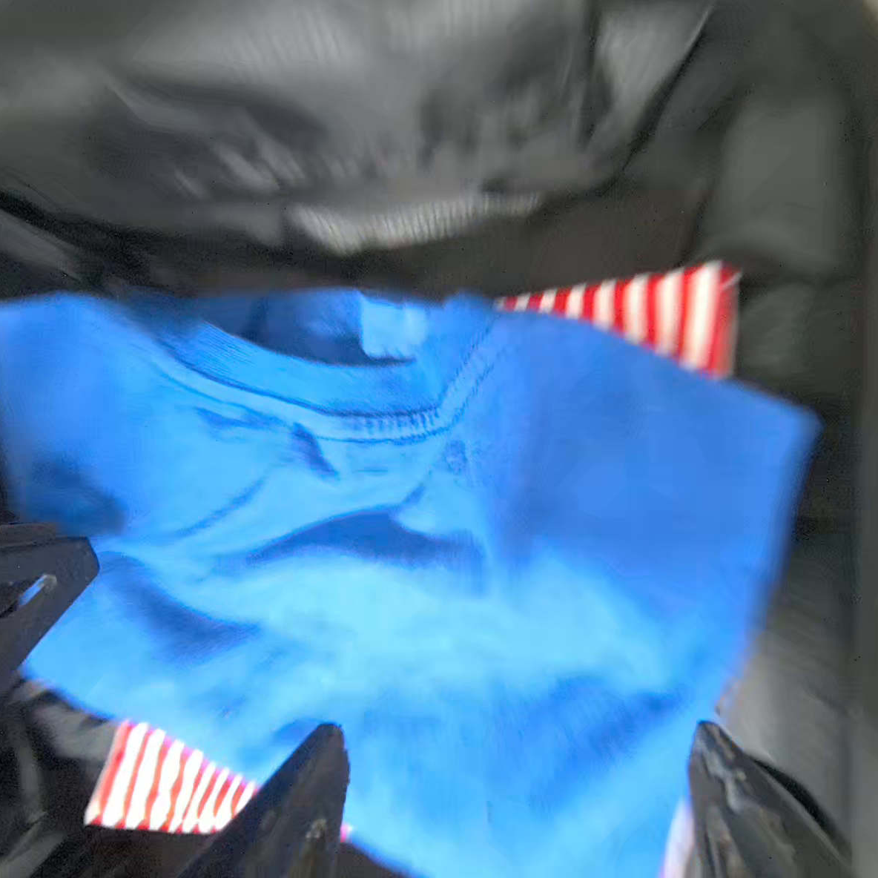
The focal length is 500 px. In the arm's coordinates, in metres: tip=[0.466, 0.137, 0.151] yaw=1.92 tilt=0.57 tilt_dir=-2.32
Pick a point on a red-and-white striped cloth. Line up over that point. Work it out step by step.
Red-and-white striped cloth: pixel (671, 311)
Spot straight below the gripper: (544, 670)
Gap right in the image ≈ 0.035 m
Gap up in the image ≈ 0.094 m
Image right, in the arm's axes = (cos(yaw), sin(yaw)) = (cos(1.92), sin(1.92)) = (-0.342, 0.940)
Image up, in the arm's axes = (-sin(yaw), cos(yaw)) = (-0.940, -0.342)
Move = gap right · image right + gap up · image up = 0.035 · (-0.342, 0.940) + 0.094 · (-0.940, -0.342) = (-0.100, 0.001) m
Target = tip + move = (0.466, 0.137) + (-0.100, 0.001) = (0.366, 0.138) m
Length of the move = √((-0.100)² + 0.001²) = 0.100 m
Lined up before the move (within 0.02 m)? 0.100 ≥ 0.02, so no
